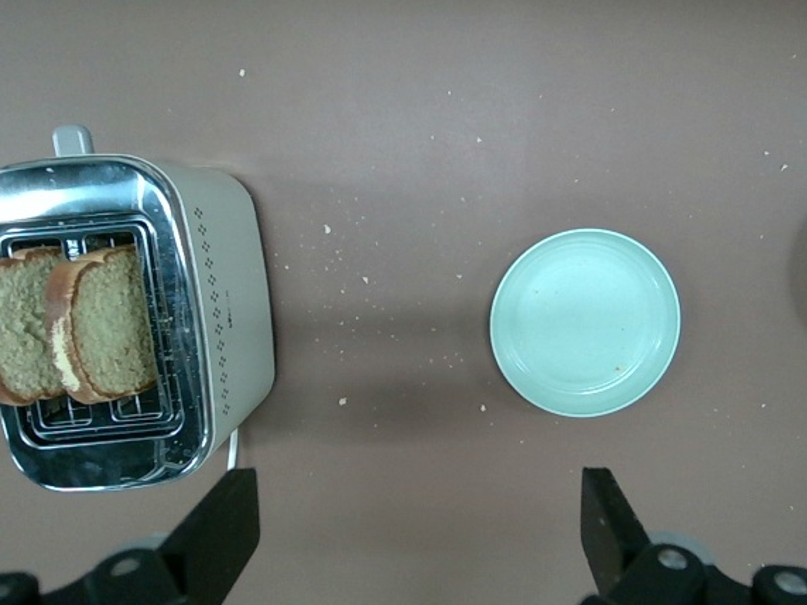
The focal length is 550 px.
Compared with the mint-green plate at (585, 318), the bread slice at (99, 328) is, in distance from the camera, closer.
To reach the toaster, the mint-green plate at (585, 318) would have to move horizontally in the image, toward the left.
Left/right direction to push the mint-green plate at (585, 318) to the bread slice: left.
Along the camera's depth axis, the mint-green plate at (585, 318) relative to the toaster is farther.
